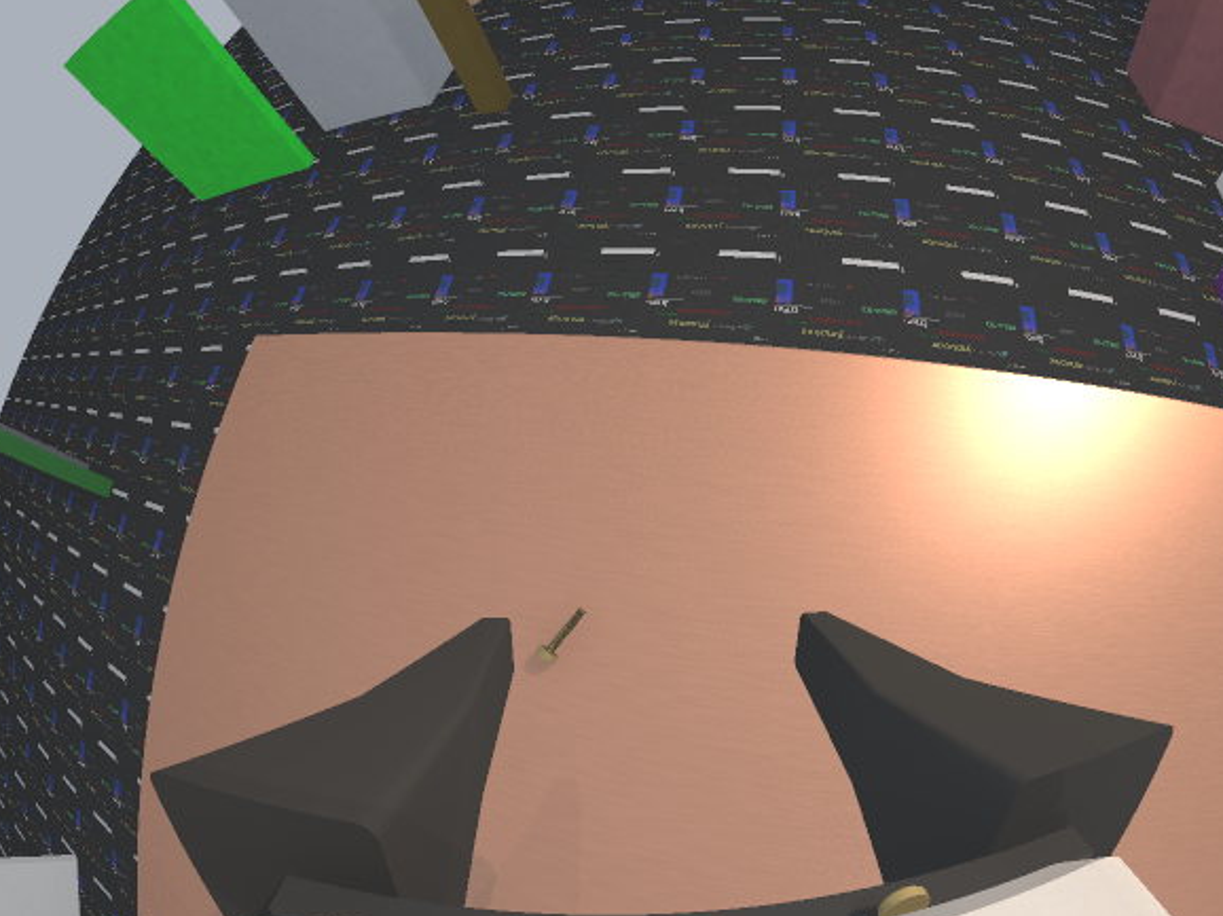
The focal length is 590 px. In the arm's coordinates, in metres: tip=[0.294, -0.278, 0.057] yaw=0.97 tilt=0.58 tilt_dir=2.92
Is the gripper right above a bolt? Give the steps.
Bolt: at (559, 639)
Spot straight below the gripper: (705, 654)
Offset right in the picture: about -0.062 m
Offset up in the picture: about 0.007 m
Picture right, in the arm's axes = (cos(yaw), sin(yaw)) = (cos(0.97), sin(0.97)) = (0.565, 0.825)
Picture up, in the arm's axes = (-sin(yaw), cos(yaw)) = (-0.825, 0.565)
Move = offset right * picture right + offset up * picture up = -0.062 * (0.565, 0.825) + 0.007 * (-0.825, 0.565) = (-0.041, -0.047) m
New position = tip + move = (0.294, -0.278) + (-0.041, -0.047) = (0.253, -0.325) m
Distance to move = sqrt((-0.041)^2 + (-0.047)^2) = 0.062 m
Lined up (within 0.02 m)? 0.062 >= 0.02, so no
